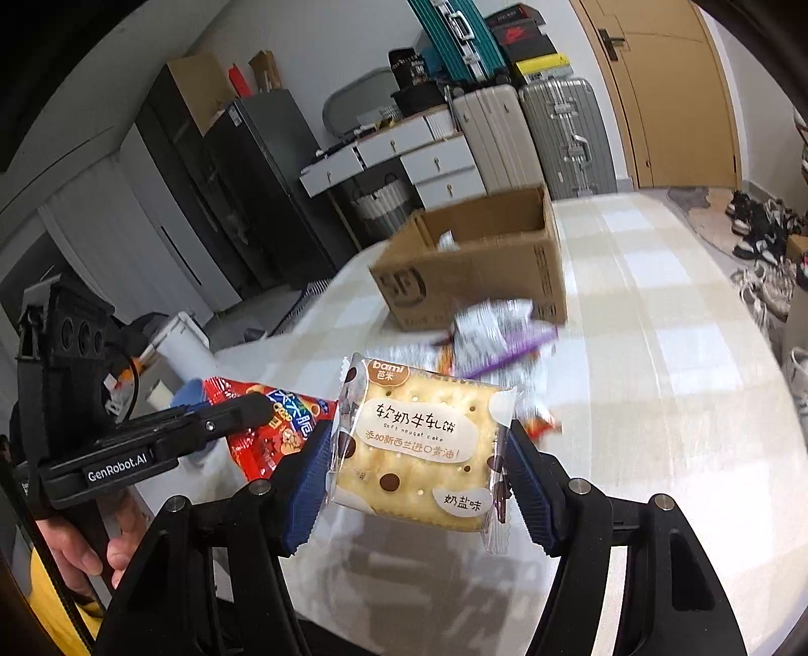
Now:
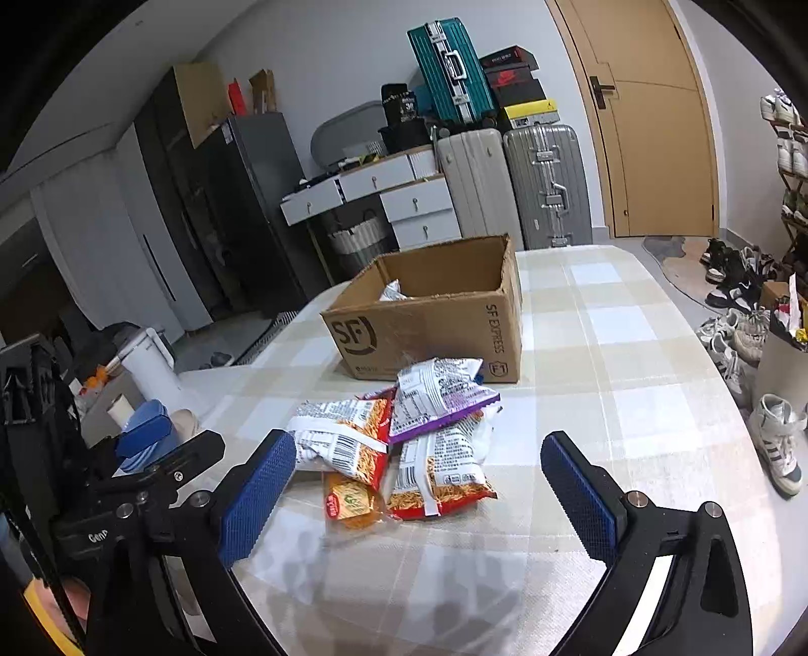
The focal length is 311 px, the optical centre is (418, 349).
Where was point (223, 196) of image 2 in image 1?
[239, 176]
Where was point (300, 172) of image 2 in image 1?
[315, 144]
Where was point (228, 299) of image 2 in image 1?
[254, 277]
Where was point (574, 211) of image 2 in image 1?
[597, 162]
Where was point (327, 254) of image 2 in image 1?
[352, 220]
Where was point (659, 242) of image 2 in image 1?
[683, 194]
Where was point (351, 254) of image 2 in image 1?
[377, 218]
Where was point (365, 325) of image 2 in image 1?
[414, 275]
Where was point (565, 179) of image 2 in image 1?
[585, 131]
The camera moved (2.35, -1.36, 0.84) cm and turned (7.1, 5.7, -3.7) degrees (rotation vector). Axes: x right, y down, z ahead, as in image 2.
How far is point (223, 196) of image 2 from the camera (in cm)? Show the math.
In image 1: (239, 176)
Lens distortion: too large to triangulate
Estimated depth ≈ 176.6 cm
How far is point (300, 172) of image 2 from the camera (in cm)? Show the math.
In image 1: (315, 144)
Lens distortion: too large to triangulate
Estimated depth ≈ 202.8 cm
